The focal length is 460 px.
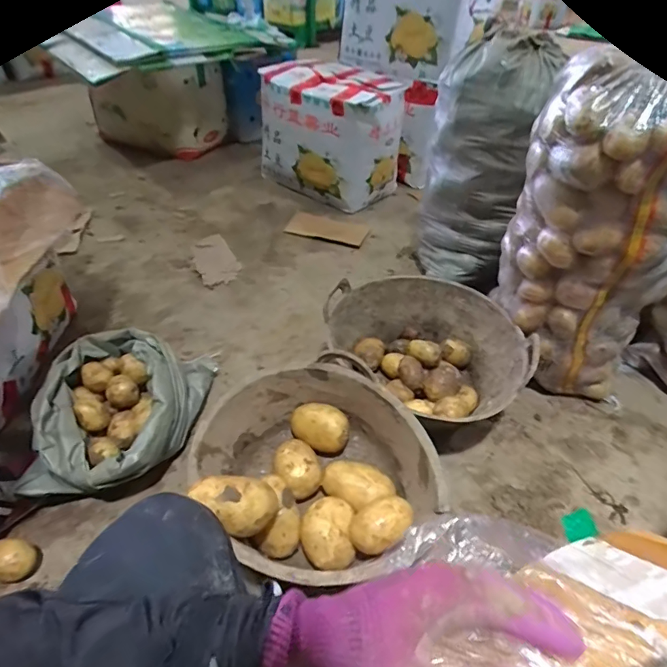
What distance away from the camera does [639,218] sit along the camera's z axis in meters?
0.721

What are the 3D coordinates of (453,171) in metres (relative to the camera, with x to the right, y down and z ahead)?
(0.294, -0.399, 1.130)

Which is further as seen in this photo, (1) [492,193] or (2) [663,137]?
(1) [492,193]

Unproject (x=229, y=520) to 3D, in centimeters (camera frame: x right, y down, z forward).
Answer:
(-13.9, 25.0, 61.7)

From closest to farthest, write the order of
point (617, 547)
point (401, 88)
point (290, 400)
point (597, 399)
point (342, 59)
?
point (617, 547) < point (290, 400) < point (597, 399) < point (401, 88) < point (342, 59)

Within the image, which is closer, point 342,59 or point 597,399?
point 597,399

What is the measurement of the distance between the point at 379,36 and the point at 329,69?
0.225 meters

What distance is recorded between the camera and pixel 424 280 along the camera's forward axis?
108.5 cm

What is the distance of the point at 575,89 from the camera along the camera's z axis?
0.712 metres

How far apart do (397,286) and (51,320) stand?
76.9 cm

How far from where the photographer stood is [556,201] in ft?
2.539

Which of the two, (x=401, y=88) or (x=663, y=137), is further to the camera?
(x=401, y=88)

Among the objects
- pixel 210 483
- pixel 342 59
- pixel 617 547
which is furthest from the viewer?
pixel 342 59

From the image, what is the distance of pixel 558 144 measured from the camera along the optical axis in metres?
0.738

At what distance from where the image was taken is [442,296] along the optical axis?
107.6 cm

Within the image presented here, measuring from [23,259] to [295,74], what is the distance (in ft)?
3.749

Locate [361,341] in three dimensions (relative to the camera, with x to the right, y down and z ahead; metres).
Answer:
(0.063, 0.017, 1.036)

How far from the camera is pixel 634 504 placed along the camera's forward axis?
2.753ft

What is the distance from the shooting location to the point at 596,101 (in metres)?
0.678

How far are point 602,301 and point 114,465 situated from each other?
2.919ft

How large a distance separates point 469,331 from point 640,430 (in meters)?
0.402

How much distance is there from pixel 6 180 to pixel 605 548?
1.093m

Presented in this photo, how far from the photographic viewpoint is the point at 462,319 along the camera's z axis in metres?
1.057
